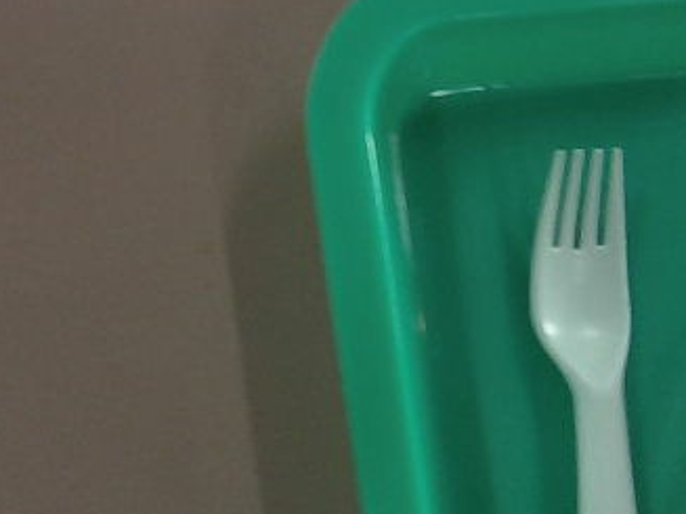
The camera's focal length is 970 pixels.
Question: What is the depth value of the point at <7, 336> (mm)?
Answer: about 233 mm

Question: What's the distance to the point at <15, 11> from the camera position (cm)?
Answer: about 23.7 cm

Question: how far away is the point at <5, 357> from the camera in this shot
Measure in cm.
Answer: about 23.3 cm

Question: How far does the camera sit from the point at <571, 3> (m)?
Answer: about 0.220 m

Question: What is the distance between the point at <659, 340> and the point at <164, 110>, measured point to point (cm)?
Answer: about 13.8 cm

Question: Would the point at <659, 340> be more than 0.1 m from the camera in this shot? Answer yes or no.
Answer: yes

